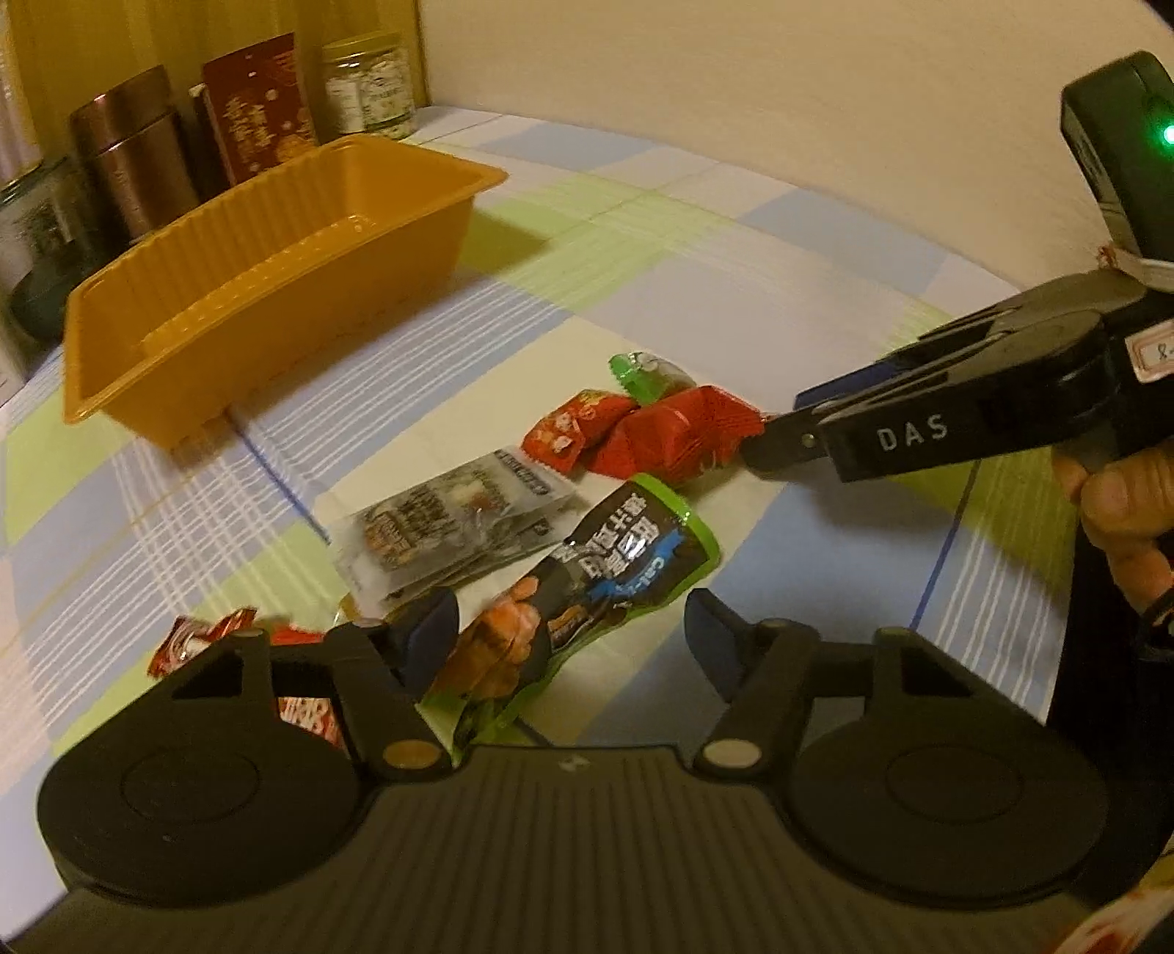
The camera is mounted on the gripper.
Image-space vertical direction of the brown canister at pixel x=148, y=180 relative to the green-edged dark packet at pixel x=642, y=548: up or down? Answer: Up
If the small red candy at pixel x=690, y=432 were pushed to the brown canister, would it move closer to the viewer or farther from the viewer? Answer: Farther
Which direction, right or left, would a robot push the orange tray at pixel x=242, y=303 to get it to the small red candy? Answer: Right
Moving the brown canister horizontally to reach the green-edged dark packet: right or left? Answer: Right
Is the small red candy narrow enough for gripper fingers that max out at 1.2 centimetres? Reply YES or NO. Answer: NO
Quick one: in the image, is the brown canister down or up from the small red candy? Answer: Up
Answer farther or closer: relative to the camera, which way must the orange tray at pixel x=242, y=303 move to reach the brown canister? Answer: Farther
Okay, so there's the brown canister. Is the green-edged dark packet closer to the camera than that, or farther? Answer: Closer
